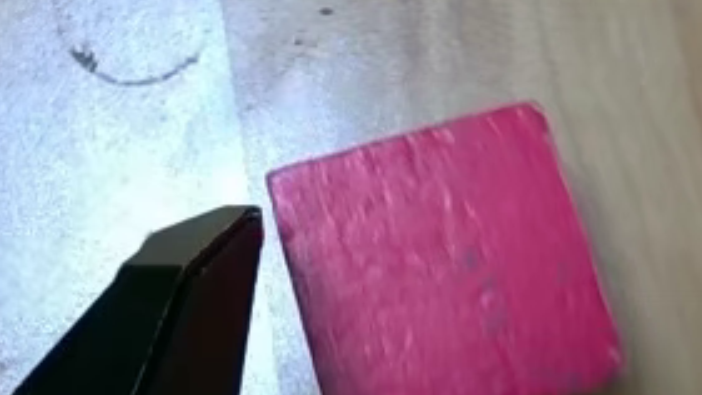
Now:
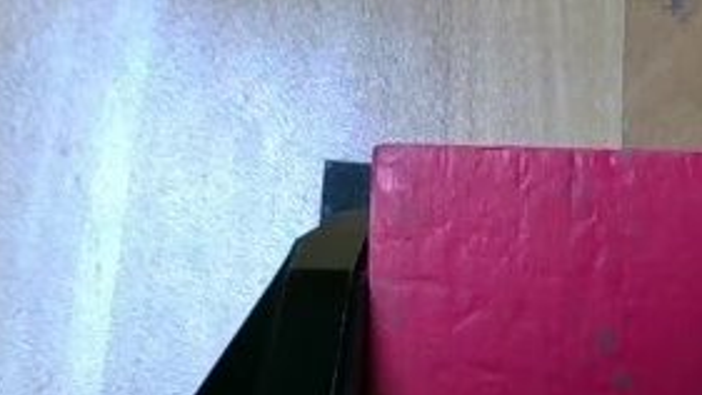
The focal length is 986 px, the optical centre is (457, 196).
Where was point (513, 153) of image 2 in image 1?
moved
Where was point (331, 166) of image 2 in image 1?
out of view
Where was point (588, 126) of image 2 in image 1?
out of view
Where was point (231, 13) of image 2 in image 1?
out of view
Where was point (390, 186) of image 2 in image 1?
moved
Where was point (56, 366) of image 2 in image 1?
out of view
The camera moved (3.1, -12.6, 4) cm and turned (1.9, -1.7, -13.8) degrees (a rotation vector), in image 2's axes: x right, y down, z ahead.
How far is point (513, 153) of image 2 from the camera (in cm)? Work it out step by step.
Match in image 1: it moved, so can't triangulate
Depth ≈ 10.8 cm
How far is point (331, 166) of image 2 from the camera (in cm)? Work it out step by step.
Match in image 1: out of view, so can't triangulate
Depth ≈ 16.8 cm
